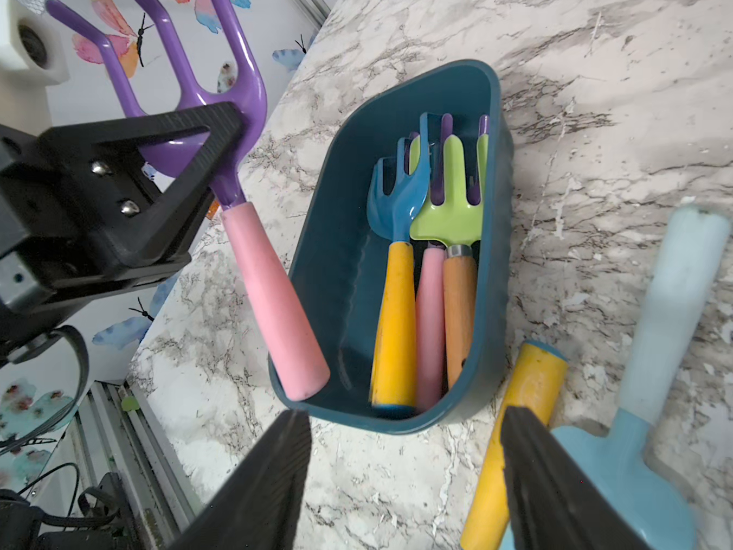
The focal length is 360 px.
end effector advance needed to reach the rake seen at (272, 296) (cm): 7.2
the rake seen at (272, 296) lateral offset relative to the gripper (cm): 5.6 left
